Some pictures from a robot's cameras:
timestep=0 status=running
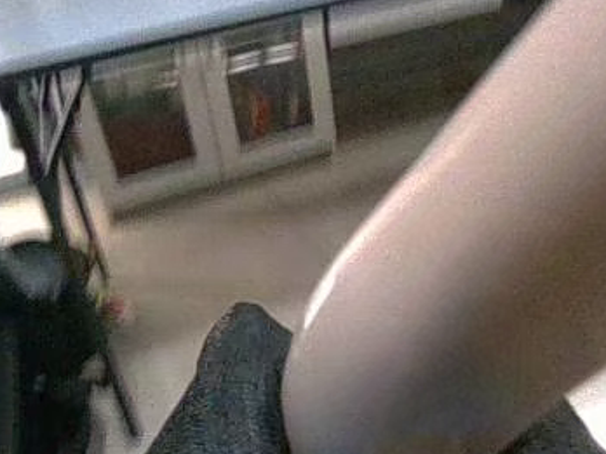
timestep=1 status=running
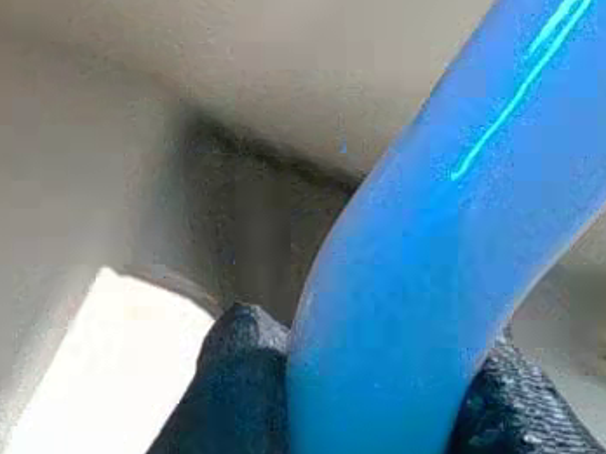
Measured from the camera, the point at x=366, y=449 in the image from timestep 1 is 70 mm away.
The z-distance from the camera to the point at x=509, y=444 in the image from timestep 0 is 62 mm.
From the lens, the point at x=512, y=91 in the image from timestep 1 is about 70 mm away.
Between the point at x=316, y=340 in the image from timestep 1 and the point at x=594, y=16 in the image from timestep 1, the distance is 41 mm.
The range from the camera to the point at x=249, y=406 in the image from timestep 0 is 65 mm.
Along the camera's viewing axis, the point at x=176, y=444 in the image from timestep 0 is 61 mm out.
